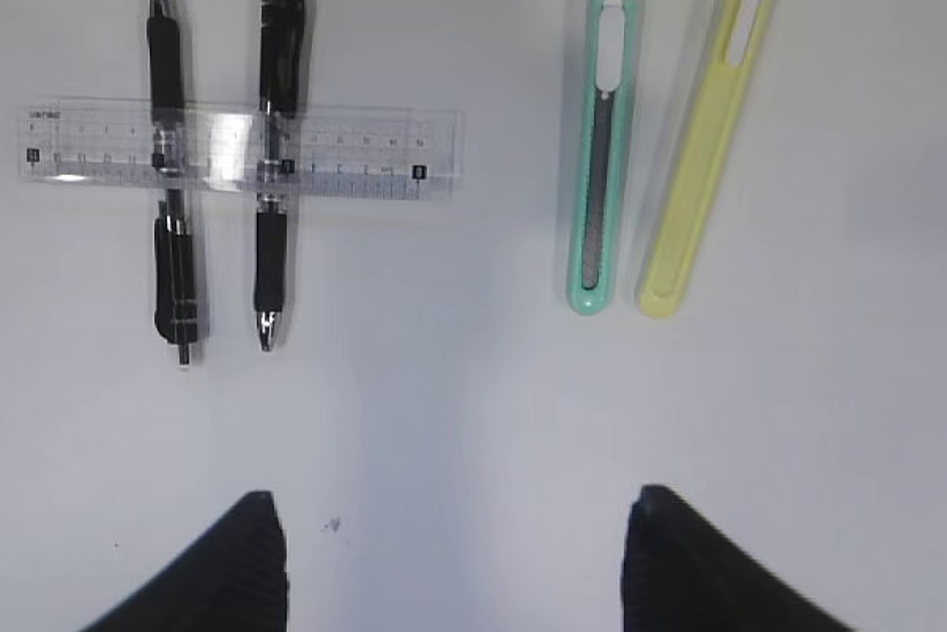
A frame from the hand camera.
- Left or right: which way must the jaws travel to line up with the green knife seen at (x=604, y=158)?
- right
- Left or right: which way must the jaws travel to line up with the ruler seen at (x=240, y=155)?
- left
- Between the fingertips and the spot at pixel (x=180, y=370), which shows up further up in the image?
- the spot at pixel (x=180, y=370)
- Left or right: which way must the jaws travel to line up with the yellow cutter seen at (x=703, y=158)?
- right
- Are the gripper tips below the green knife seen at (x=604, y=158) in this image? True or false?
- true
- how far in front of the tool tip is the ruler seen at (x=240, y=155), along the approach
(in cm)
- around 20.6 centimetres
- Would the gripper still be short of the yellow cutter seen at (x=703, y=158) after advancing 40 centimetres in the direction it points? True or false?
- false
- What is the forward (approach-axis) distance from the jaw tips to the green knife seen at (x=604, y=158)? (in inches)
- around 7.3 inches
